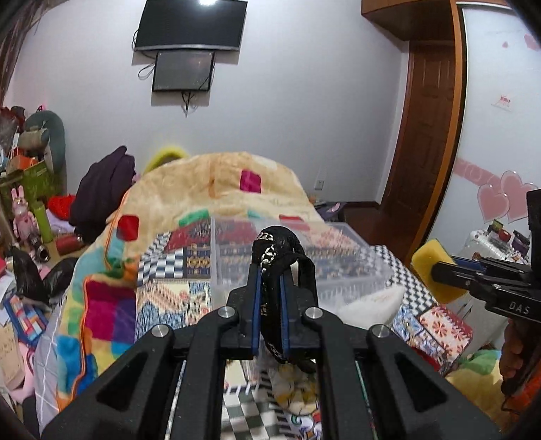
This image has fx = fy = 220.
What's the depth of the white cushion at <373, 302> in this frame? 23.4 centimetres
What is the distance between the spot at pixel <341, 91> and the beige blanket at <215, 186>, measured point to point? 151.5 centimetres
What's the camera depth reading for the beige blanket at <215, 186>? 73.7 centimetres
